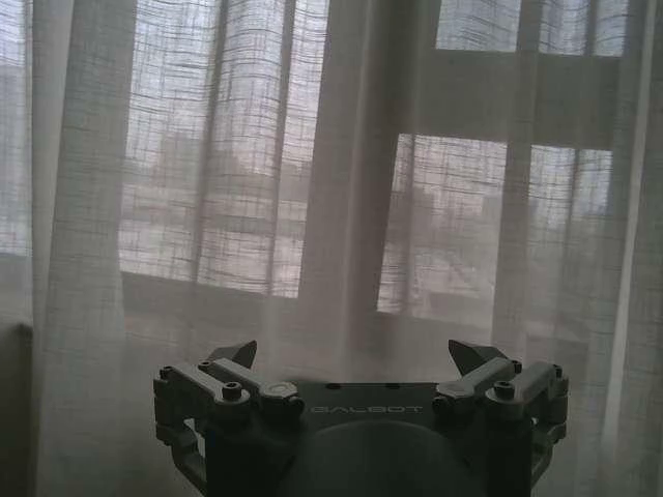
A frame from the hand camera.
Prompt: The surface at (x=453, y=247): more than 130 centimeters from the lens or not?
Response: No.

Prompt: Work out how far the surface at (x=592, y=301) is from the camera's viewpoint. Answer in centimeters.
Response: Approx. 44.5 centimeters.

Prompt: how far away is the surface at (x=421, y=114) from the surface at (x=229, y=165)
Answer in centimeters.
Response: Approx. 24.3 centimeters.

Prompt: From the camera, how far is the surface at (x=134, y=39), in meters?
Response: Approx. 0.536 meters.

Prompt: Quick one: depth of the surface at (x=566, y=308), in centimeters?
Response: Approx. 44.9 centimeters.

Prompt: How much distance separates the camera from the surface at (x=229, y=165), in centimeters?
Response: Approx. 50.1 centimeters.

